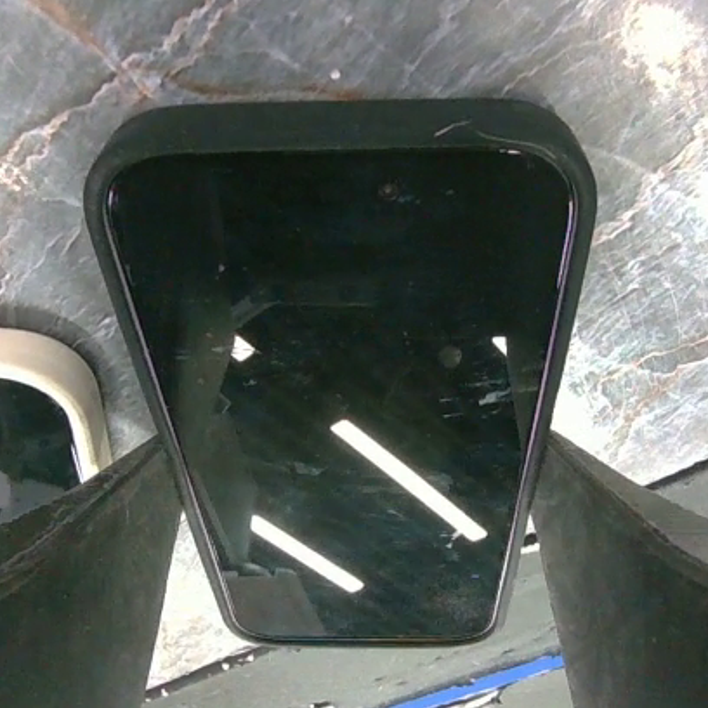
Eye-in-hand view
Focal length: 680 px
Find the left/right offset of the phone located at [342, 344] relative to the tips of the gripper. Answer: 0.2 cm to the left
